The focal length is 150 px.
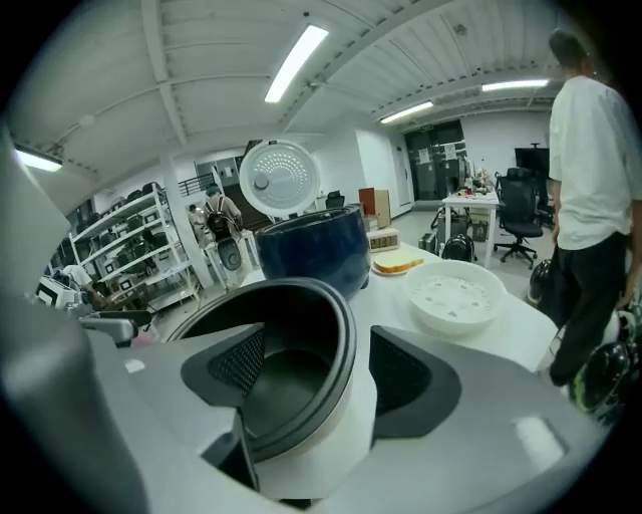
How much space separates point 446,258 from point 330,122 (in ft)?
12.640

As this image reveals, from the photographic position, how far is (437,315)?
0.197 metres

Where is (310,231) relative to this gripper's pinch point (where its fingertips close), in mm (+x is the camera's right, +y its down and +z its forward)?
(-7, -91, 164)

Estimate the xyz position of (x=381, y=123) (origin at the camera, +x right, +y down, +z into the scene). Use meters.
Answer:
(1.679, -3.411, 3.149)

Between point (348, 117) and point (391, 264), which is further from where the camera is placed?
point (348, 117)

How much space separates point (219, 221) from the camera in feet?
5.614

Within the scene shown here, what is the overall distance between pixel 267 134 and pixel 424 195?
15.944 ft

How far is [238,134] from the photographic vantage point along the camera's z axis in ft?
7.726

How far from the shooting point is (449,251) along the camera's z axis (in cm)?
130.5

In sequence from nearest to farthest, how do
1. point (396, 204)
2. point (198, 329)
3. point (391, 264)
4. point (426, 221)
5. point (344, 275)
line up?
point (198, 329), point (344, 275), point (391, 264), point (426, 221), point (396, 204)

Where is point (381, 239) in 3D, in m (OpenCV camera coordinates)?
(0.245, -0.050, 0.561)

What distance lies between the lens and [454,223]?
1.366 meters

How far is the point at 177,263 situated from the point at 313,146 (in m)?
4.374

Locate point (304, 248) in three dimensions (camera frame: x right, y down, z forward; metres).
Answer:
(-0.026, -0.007, 0.277)

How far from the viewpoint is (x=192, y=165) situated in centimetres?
564.0

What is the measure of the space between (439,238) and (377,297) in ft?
6.155

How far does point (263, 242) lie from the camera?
309 millimetres

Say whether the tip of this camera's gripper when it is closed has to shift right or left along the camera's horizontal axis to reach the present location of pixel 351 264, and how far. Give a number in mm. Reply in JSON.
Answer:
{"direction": "right", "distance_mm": 75}

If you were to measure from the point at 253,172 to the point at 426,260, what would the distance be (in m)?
0.620

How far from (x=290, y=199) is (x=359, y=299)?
0.379 metres

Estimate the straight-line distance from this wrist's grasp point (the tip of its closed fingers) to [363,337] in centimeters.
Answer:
19.7

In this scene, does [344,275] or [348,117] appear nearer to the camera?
[344,275]

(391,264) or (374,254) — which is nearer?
(391,264)

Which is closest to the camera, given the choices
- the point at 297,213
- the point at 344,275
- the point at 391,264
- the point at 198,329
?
the point at 198,329

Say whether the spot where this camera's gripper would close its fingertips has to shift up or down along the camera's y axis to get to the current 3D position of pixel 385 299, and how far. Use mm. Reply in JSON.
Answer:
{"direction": "down", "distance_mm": 57}

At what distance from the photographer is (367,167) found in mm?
3091

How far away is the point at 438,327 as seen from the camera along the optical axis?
0.201m
